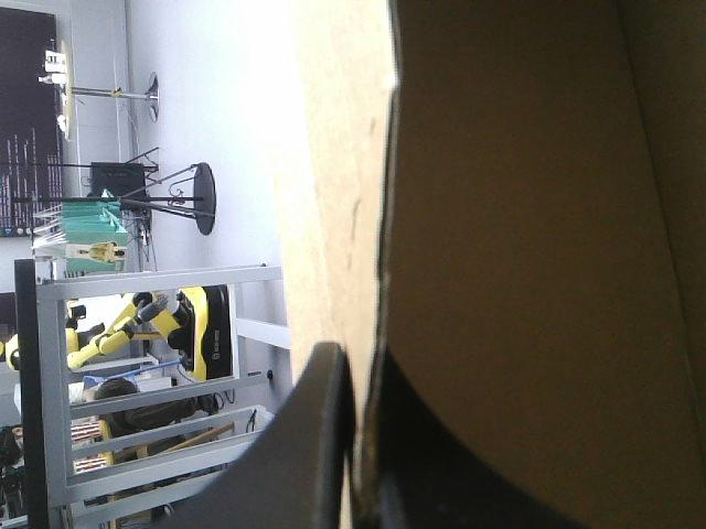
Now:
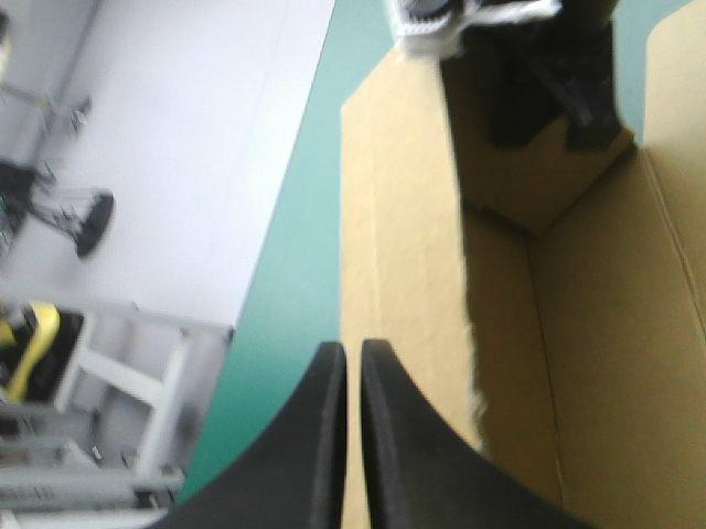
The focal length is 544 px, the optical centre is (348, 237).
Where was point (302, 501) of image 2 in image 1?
on the gripper
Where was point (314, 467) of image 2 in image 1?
on the gripper
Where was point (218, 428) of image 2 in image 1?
hidden
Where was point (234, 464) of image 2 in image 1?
on the gripper
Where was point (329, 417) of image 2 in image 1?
on the gripper
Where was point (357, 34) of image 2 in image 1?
out of view
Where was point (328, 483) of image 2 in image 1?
on the gripper
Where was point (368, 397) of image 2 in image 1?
on the gripper
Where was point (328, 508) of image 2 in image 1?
on the gripper
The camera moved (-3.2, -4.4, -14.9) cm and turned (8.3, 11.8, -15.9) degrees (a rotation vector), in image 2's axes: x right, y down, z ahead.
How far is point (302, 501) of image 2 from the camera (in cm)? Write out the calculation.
Match in image 1: it moves with the camera, so can't triangulate
Depth: about 6.3 cm
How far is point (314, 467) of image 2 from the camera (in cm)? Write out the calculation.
Match in image 1: it moves with the camera, so can't triangulate
Depth: about 7.1 cm
